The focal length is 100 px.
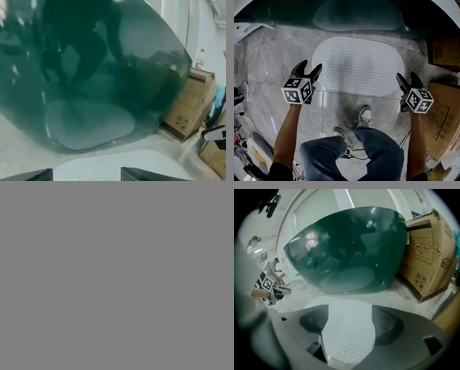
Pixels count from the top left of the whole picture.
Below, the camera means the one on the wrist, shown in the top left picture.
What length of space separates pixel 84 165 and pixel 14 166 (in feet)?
0.914

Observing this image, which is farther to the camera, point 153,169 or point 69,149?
point 153,169

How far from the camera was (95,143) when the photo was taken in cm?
38.2

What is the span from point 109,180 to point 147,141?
0.402 m

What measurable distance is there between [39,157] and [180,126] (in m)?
0.952

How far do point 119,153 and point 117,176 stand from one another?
0.453ft

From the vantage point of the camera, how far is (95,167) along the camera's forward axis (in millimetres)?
309

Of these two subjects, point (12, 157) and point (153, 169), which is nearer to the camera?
point (12, 157)

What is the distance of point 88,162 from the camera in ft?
1.070

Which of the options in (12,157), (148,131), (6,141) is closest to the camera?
(12,157)

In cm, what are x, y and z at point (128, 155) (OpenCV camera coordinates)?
(8.8, 30.4, 42.2)

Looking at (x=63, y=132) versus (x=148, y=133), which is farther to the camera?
(x=148, y=133)

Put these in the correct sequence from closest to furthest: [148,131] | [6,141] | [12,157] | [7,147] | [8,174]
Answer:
[8,174]
[12,157]
[7,147]
[6,141]
[148,131]

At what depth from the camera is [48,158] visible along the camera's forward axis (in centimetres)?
27.7

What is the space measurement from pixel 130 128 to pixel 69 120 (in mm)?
310

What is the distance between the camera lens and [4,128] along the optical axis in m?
0.334

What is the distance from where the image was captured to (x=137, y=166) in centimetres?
37.2

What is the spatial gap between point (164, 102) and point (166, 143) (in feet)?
1.119

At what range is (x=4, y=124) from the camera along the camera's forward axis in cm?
35.7

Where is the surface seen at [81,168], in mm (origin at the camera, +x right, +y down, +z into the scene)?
(-106, 285, 287)

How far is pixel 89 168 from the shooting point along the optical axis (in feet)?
0.968

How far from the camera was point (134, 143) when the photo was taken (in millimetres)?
545

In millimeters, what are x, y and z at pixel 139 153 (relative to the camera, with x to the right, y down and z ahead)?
(154, 313, 457)
